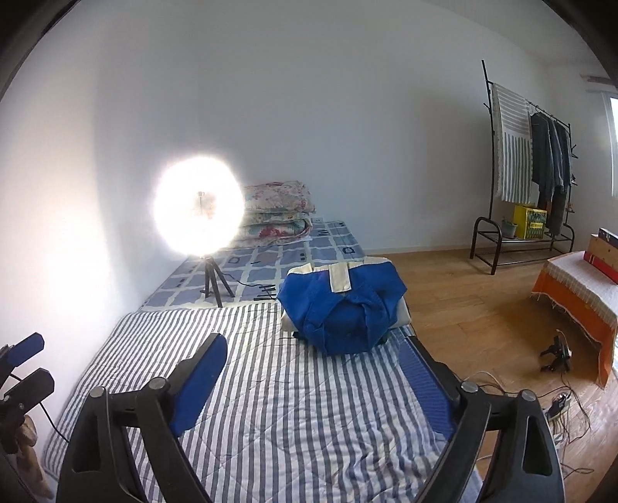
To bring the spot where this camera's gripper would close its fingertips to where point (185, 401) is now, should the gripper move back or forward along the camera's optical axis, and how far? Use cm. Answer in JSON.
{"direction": "back", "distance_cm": 5.7}

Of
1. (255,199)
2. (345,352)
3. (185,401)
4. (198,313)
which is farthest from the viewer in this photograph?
(255,199)

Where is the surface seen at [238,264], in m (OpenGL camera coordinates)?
(-0.339, 0.000, -1.101)

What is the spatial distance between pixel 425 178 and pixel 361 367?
1.676 m

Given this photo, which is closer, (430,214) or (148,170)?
(148,170)

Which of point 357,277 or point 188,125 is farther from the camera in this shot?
point 188,125

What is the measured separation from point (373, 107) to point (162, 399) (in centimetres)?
188.6

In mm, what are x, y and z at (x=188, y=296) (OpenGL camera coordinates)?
(-488, -125, -861)

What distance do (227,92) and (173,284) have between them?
140.9 cm

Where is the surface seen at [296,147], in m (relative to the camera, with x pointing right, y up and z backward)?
(-0.095, 0.837, -1.564)

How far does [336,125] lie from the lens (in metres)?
1.492

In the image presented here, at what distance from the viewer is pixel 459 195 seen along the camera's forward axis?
66.59 inches

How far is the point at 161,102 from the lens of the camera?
922 millimetres

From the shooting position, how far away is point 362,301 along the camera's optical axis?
21.77 inches

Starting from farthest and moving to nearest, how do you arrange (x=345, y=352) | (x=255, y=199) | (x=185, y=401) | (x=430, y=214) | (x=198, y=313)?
(x=430, y=214) → (x=255, y=199) → (x=198, y=313) → (x=345, y=352) → (x=185, y=401)

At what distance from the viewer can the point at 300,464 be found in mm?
293

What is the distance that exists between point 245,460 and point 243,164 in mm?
1719

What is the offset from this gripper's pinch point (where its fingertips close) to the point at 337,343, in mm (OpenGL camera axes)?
(62, -144, -396)

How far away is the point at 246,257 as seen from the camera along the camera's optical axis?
1.165m

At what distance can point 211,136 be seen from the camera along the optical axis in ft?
4.863

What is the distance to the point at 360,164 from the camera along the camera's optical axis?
162.0 centimetres

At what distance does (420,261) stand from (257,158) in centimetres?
139.8

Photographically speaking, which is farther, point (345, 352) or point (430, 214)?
point (430, 214)

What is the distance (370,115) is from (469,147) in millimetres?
915

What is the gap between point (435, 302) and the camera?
1.166 m

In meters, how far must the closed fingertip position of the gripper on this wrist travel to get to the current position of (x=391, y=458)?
0.342

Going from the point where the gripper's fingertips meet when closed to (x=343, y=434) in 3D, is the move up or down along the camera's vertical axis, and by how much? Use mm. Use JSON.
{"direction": "down", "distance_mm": 263}
